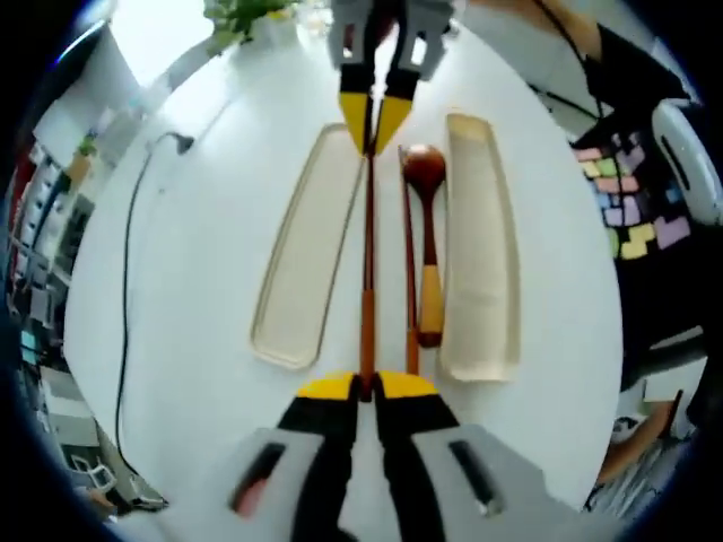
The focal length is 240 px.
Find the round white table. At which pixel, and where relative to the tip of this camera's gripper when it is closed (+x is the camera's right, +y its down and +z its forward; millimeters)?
(192, 281), offset (-172, -37, 62)

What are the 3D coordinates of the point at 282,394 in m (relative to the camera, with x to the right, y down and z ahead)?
(-0.063, 0.092, 0.147)

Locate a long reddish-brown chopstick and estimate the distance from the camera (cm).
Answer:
(367,248), 16.9 cm

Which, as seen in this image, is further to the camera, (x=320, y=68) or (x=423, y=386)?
(x=320, y=68)

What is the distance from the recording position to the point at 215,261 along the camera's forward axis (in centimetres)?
19.1

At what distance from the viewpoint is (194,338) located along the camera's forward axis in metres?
0.167

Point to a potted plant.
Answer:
[243, 14]

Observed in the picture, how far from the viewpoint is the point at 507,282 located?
6.25 inches

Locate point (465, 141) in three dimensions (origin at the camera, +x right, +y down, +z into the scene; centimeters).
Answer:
(10.3, -13.4, 21.0)

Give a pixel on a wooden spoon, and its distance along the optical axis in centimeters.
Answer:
(428, 226), 17.7 centimeters

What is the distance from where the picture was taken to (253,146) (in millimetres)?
244

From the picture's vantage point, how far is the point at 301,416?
6.5cm

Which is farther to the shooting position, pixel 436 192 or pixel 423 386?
pixel 436 192

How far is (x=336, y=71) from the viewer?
302mm

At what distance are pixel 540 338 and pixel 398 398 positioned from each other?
0.137 metres

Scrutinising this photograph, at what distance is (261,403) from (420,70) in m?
0.262

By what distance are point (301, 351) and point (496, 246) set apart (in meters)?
0.169

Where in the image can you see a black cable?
[127, 248]

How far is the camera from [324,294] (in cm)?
17.0

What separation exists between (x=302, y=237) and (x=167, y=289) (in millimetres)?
171

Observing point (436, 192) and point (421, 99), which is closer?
point (436, 192)

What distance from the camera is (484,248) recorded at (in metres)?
0.169
